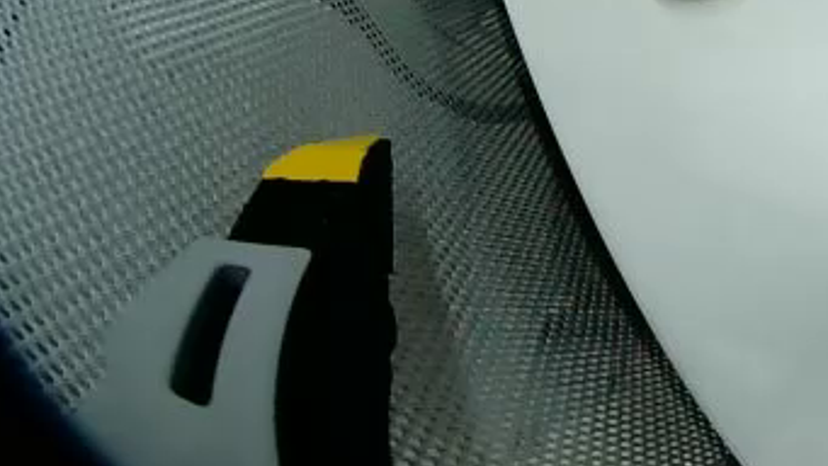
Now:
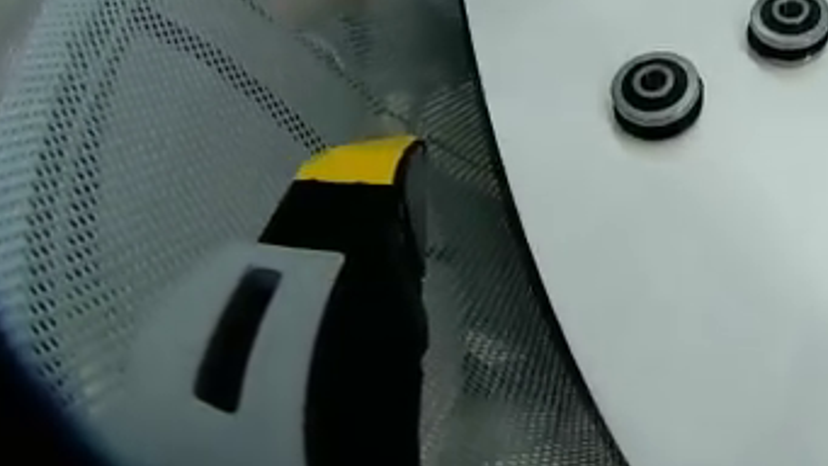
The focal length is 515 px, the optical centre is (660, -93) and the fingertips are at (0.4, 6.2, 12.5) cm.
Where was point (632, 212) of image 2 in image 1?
[675, 77]
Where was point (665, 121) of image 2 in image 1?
out of view
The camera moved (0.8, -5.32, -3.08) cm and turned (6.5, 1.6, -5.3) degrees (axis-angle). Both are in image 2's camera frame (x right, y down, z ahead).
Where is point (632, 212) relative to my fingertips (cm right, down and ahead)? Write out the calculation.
Match in image 1: (675, 77)
Lens distortion: too large to triangulate
Estimated depth ≈ 19.2 cm
Right of the camera ≈ -1.2 cm
Down from the camera ≈ 13.0 cm
From the fingertips = (right, down, depth) − fingertips = (-1.2, 13.0, 19.2) − (0.4, 6.2, 12.5) = (-1.6, 6.8, 6.7) cm
Would the fingertips close on that exact spot? no
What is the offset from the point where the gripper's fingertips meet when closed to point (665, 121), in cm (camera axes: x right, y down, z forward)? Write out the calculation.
Match in image 1: out of view, so can't triangulate
Estimated depth ≈ 21.6 cm
Right of the camera ≈ 0.2 cm
Down from the camera ≈ 9.6 cm
From the fingertips = (right, down, depth) − fingertips = (0.2, 9.6, 21.6) − (0.4, 6.2, 12.5) = (-0.2, 3.4, 9.1) cm
Would the fingertips close on that exact spot? no
